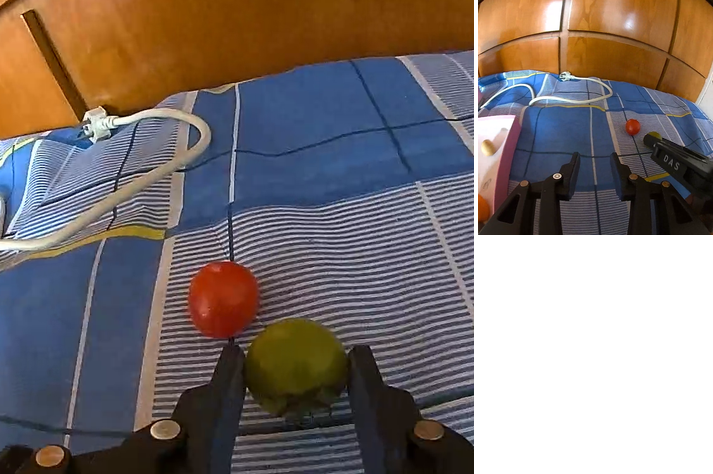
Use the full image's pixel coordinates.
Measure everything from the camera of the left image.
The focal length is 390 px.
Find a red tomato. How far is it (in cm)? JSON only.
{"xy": [223, 298], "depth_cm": 14.4}
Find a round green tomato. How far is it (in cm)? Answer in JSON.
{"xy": [295, 361], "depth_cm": 11.2}
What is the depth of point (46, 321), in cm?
17.4
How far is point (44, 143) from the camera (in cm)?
29.6
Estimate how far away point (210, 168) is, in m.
0.22
